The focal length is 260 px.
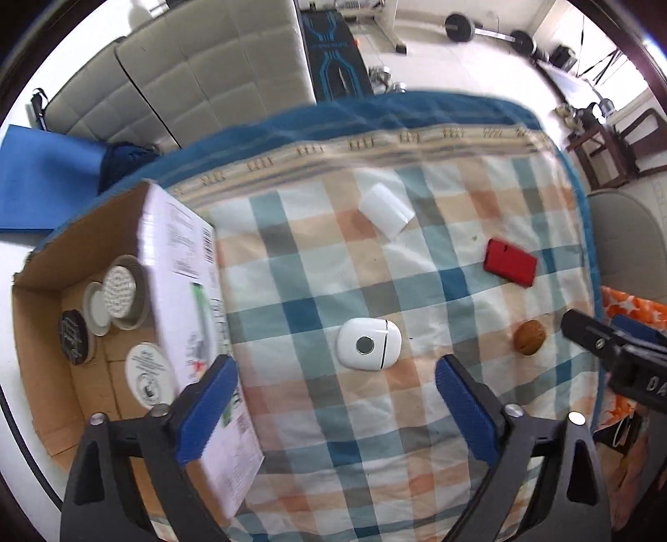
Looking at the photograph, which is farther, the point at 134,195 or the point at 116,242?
the point at 116,242

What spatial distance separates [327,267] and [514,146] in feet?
0.841

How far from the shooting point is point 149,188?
0.127m

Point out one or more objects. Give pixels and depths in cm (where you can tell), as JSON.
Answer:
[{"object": "white oval case", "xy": [369, 344], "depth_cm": 21.0}, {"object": "cardboard box", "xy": [38, 334]}, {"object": "checked cloth", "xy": [317, 450], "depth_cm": 21.3}]

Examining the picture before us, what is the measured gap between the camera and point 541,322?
218 mm

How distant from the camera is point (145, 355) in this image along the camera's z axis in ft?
0.588

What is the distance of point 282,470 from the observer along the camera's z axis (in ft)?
0.688

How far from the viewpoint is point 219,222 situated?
0.754ft

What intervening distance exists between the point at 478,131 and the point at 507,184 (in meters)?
0.067

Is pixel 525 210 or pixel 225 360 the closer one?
pixel 225 360

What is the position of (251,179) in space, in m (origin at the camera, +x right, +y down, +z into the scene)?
(-0.083, -0.103, 0.229)

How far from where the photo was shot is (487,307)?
22.2 centimetres

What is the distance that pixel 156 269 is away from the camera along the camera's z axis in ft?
0.400

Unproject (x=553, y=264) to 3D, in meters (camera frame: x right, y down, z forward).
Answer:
(0.255, -0.022, 0.217)

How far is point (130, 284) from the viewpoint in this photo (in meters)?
0.166

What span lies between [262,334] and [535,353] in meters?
0.295

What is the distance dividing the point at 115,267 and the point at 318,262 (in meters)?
0.193

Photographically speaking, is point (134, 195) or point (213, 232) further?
point (213, 232)
